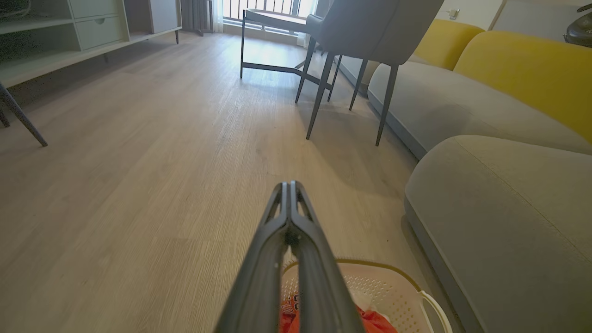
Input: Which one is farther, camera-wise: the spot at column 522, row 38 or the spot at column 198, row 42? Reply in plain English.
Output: I think the spot at column 198, row 42.
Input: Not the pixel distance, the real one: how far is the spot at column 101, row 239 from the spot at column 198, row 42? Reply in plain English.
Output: Estimated: 263.6 centimetres.
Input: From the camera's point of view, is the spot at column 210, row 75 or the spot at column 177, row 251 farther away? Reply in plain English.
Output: The spot at column 210, row 75 is farther.
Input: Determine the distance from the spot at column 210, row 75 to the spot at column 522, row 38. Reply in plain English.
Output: Around 207.9 centimetres, point to point.
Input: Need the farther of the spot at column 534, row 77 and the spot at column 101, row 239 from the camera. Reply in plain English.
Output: The spot at column 534, row 77 is more distant.
